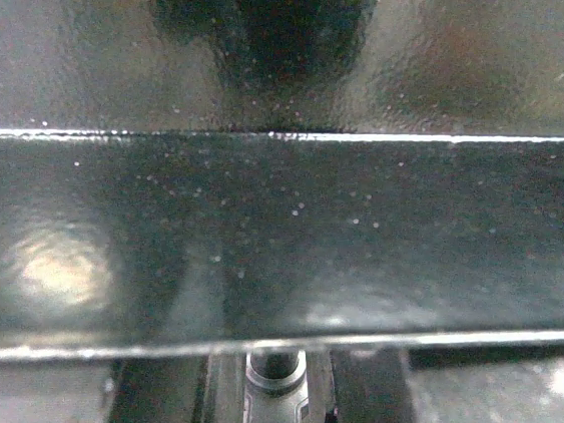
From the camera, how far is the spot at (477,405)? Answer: Roughly 30 mm
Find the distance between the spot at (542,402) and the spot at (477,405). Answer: Roughly 5 mm
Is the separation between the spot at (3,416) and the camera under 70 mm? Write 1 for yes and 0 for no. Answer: 1
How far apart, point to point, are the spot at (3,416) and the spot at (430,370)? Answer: Roughly 34 mm
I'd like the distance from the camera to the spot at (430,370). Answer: Roughly 32 mm
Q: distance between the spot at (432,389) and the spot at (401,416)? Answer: Roughly 4 mm
